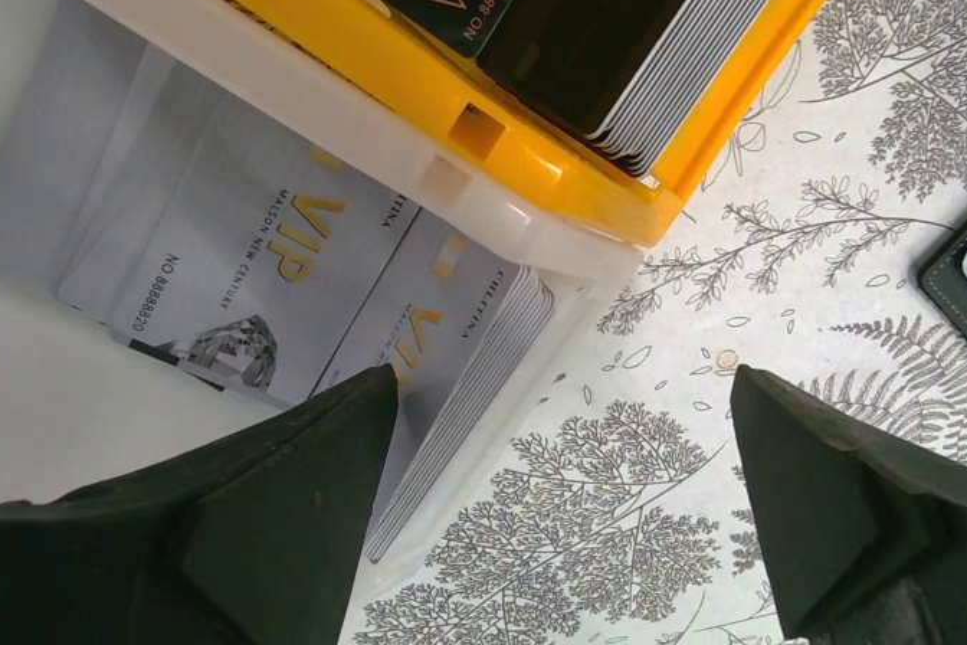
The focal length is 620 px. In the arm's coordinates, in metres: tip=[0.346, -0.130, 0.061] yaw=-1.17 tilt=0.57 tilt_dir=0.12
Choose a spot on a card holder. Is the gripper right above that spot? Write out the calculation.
Card holder: pixel (949, 288)
Spot straight below the gripper: (542, 314)
Gap right in the image ~ 0.140 m
Gap up in the image ~ 0.004 m
Image right, in the arm's axes = (cos(yaw), sin(yaw)) = (cos(-1.17), sin(-1.17)) = (0.390, -0.921)
Image up, in the arm's axes = (-sin(yaw), cos(yaw)) = (0.921, 0.390)
Move = gap right * image right + gap up * image up = 0.140 * (0.390, -0.921) + 0.004 * (0.921, 0.390) = (0.058, -0.127) m
Target = tip + move = (0.346, -0.130) + (0.058, -0.127) = (0.404, -0.257) m
Distance to move = sqrt(0.058**2 + (-0.127)**2) = 0.140 m
Lined up (within 0.02 m)? 0.140 >= 0.02, so no
